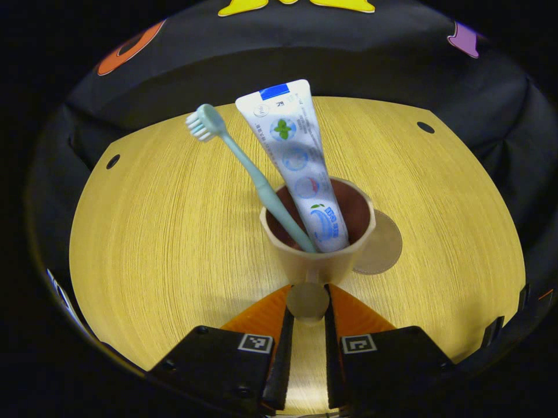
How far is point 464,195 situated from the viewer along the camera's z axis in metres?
0.244

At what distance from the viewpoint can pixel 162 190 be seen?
313mm

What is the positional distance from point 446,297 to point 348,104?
555 mm

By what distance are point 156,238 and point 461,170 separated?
2.187 feet

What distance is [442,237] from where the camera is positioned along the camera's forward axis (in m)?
0.216

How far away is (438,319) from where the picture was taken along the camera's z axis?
0.503ft

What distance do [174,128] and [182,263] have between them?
16.64 inches

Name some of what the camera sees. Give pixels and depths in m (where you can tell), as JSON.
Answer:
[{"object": "wooden desktop", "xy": [164, 232], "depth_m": 0.267}, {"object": "tan cup", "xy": [318, 261]}, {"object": "white toothpaste tube", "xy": [298, 157]}, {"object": "pale green toothbrush", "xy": [251, 174]}, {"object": "round brown coaster", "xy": [382, 244]}]

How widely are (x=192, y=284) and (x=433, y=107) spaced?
0.846m

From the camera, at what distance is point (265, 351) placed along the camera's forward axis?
0.053 meters

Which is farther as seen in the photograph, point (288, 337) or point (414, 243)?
point (414, 243)

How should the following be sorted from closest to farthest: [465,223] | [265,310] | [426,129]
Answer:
[265,310] → [465,223] → [426,129]

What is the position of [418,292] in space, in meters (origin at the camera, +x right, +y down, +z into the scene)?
(0.193, 0.139, 0.184)

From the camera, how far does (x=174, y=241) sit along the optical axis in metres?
0.260

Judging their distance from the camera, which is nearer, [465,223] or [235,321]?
[235,321]

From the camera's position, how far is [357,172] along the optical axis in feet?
0.969

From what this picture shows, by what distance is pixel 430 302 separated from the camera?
0.171 metres

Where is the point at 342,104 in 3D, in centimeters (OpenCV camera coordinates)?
(15.6, -32.8, 41.3)
